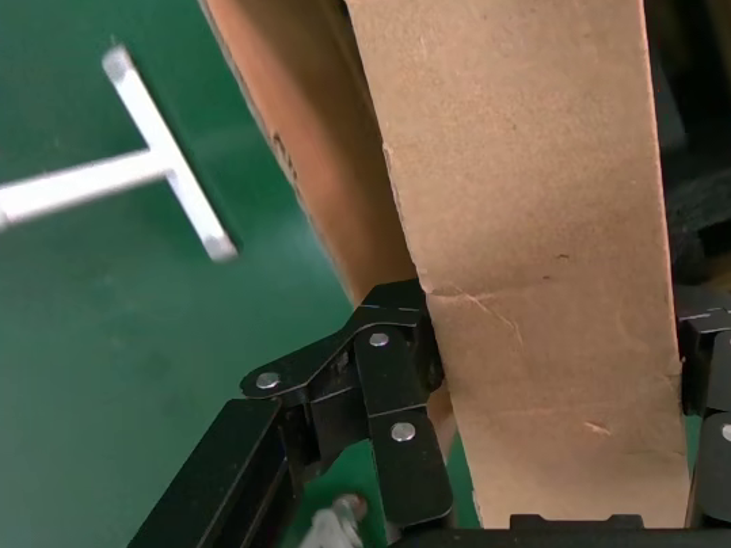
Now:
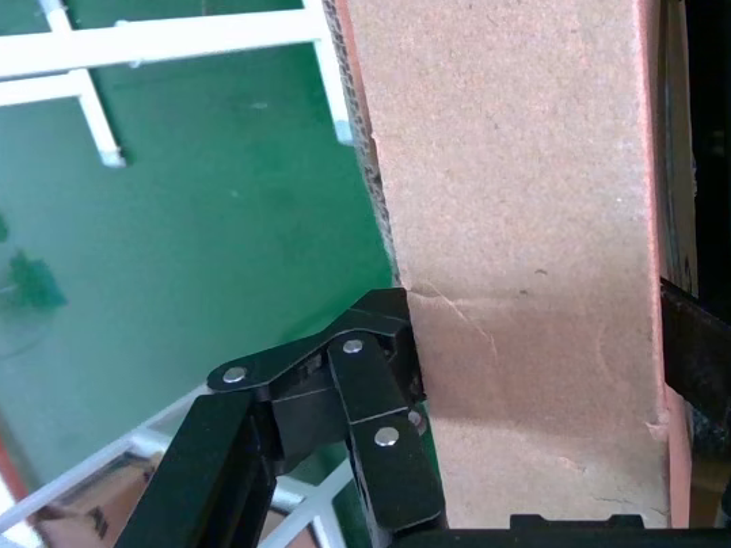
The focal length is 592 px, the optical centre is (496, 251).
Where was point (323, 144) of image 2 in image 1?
[191, 271]
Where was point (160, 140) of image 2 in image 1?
[14, 315]
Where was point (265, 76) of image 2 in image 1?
[118, 221]
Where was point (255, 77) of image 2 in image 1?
[109, 225]
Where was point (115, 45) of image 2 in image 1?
out of view
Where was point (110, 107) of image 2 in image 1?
out of view
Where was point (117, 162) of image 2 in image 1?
out of view
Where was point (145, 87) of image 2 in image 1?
out of view
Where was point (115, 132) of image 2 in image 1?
out of view
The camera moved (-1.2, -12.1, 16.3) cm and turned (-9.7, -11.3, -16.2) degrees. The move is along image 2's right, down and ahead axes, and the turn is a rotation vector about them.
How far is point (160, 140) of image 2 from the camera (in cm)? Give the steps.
Same point in image 1: (14, 315)
Lens distortion: small
Without the rotation = (14, 315) rotated by (9.7, 11.3, 16.2) degrees = (192, 107)
Parallax in y = 107 - 140 = -33 px
Pixels from centre = 107 - 251 = -144 px
Depth = (focal length * move down - pixels from centre * move ahead) / parallax = (592 * (-12.1) - (-144) * 16.3) / (-33) = (-7163.2 - (-2347.2)) / (-33) = -4816 / (-33) = 145.9 cm
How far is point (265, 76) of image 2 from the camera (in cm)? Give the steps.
Same point in image 1: (118, 221)
Lens distortion: small
Without the rotation = (118, 221) rotated by (9.7, 11.3, 16.2) degrees = (289, 44)
Parallax in y = 44 - 76 = -32 px
Pixels from centre = 44 - 251 = -207 px
Depth = (focal length * move down - pixels from centre * move ahead) / parallax = (592 * (-12.1) - (-207) * 16.3) / (-32) = (-7163.2 - (-3374.1)) / (-32) = -3789.1 / (-32) = 118.4 cm
